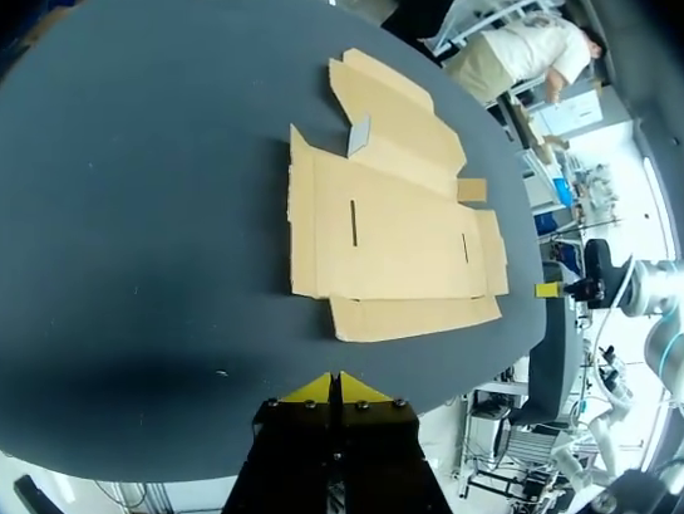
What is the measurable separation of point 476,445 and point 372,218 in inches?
71.38

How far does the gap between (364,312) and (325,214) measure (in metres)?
0.090

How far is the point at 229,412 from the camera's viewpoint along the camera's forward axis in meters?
0.145

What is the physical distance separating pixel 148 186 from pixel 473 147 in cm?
54.5

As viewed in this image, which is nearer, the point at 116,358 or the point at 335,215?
the point at 116,358

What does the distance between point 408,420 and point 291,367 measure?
13.0 centimetres

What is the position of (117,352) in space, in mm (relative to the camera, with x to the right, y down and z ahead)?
(-143, 56, 114)

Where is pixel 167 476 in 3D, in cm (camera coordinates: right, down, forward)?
(-12.3, 15.0, 10.4)

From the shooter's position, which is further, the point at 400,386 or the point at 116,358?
the point at 400,386

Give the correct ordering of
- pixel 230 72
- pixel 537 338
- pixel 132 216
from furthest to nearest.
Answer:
pixel 537 338 → pixel 230 72 → pixel 132 216

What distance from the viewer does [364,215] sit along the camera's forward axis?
0.249 metres

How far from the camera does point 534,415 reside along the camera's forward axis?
2.687ft

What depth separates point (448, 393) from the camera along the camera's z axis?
0.271 meters

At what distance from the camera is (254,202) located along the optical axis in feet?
0.626

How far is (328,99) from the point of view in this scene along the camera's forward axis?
0.261m

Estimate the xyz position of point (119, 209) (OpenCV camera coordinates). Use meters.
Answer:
(-0.152, -0.038, 0.132)

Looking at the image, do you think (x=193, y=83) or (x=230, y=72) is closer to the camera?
(x=193, y=83)

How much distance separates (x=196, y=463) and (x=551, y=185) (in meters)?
2.087

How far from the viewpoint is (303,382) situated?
181mm

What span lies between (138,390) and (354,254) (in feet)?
0.665

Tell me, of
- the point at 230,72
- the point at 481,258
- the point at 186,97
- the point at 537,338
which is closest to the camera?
the point at 186,97

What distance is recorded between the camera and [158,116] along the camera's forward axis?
6.15 inches

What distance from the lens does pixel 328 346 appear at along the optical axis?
0.654 ft
